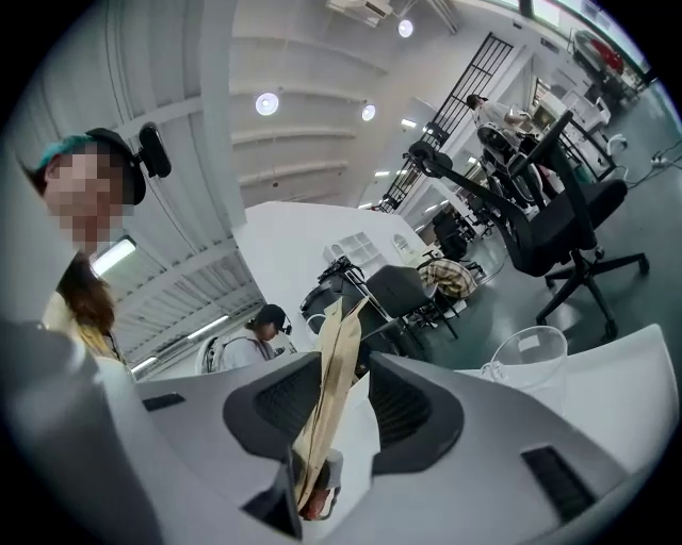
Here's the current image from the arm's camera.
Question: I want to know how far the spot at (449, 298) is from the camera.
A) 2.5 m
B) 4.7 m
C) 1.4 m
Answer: C

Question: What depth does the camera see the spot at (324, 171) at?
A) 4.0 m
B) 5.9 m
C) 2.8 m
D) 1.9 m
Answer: B

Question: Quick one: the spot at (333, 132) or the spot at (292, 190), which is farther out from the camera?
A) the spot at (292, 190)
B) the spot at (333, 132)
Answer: A

